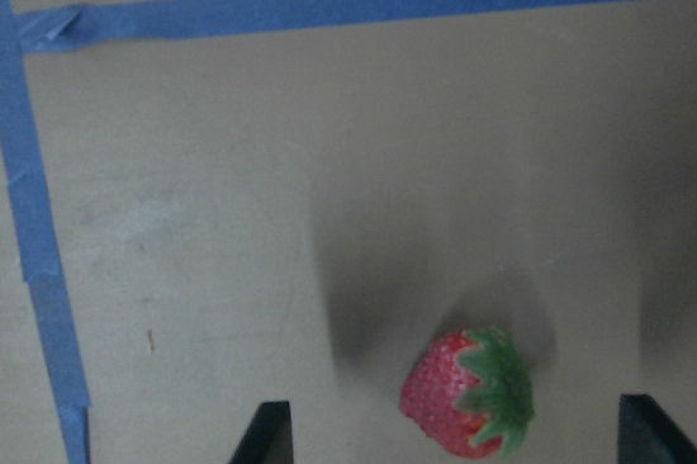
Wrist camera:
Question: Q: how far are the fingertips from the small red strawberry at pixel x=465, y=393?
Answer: 2.0 centimeters

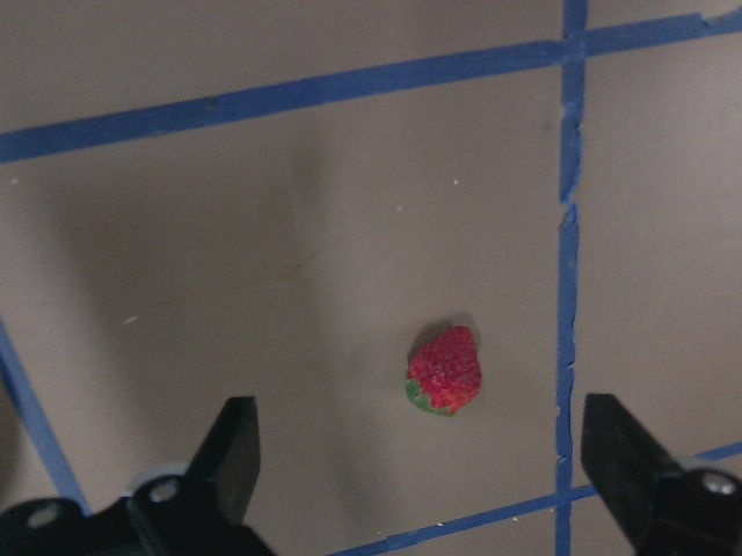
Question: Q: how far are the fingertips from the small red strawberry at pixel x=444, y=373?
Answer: 7.0 centimeters

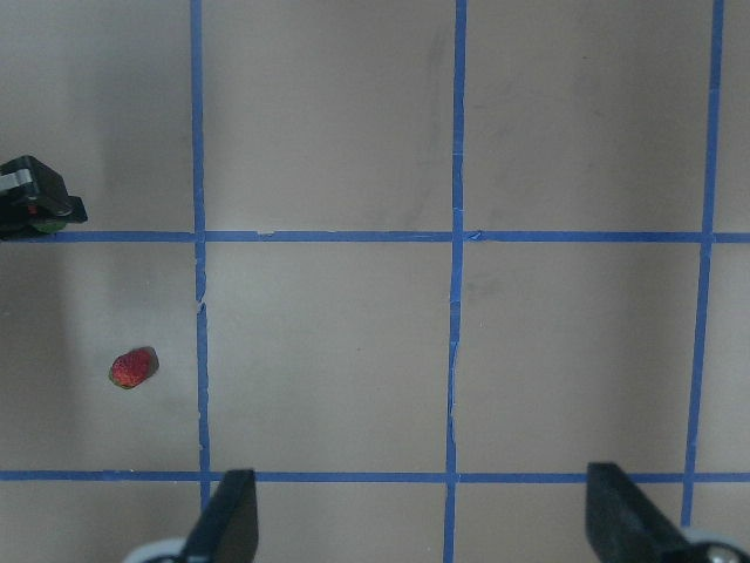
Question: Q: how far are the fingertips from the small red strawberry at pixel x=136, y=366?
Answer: 41.9 centimeters

